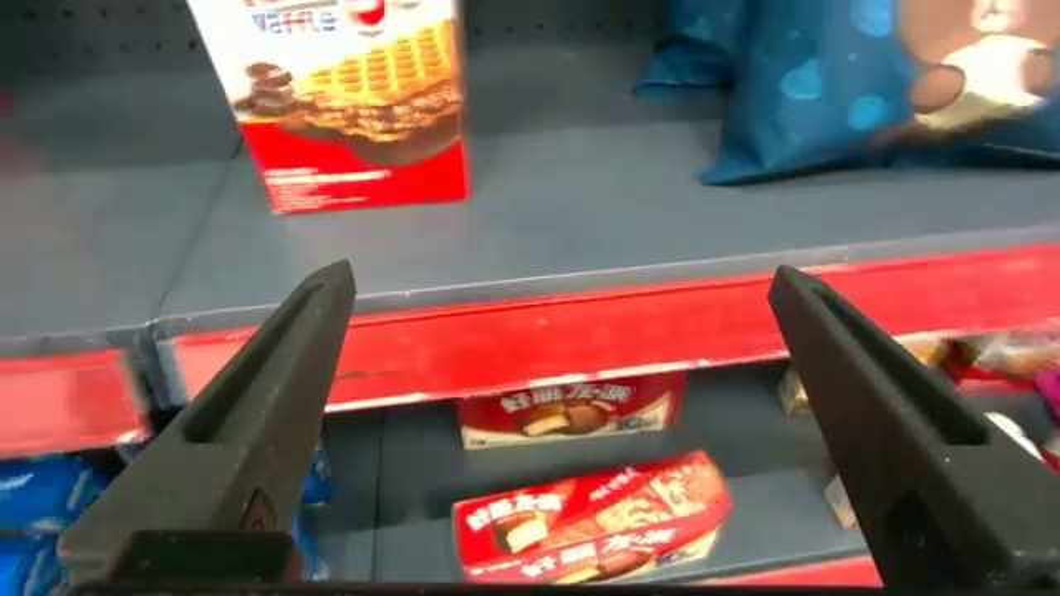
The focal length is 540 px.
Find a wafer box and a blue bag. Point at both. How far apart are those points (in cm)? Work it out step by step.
Wafer box: at (355, 100), depth: about 25.4 cm
Blue bag: at (845, 83), depth: about 24.7 cm
Gap across the image: about 22.7 cm
Depth gap = 25.4 - 24.7 = 0.7 cm
Total distance = sqrt(gap across the image^2 + depth gap^2) = sqrt(22.7^2 + 0.7^2) = 22.7 cm
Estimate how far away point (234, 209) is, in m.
0.287
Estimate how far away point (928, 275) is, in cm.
24.9
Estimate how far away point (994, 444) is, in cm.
7.6
